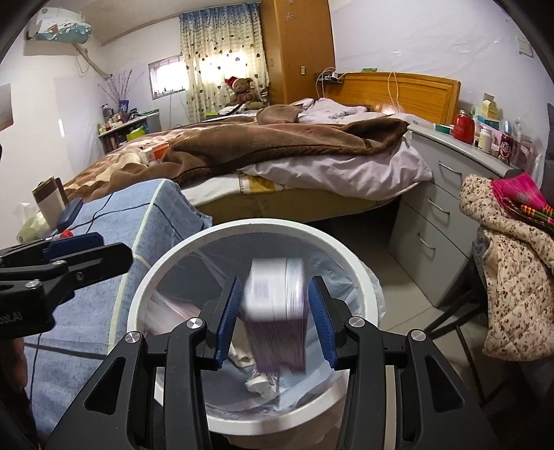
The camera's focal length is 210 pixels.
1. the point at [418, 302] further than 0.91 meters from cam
no
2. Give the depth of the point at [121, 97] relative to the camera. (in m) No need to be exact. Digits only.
1.8
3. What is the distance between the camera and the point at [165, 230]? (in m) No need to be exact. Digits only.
0.4
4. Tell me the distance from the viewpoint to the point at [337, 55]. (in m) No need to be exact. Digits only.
1.5
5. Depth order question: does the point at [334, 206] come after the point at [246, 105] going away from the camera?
no
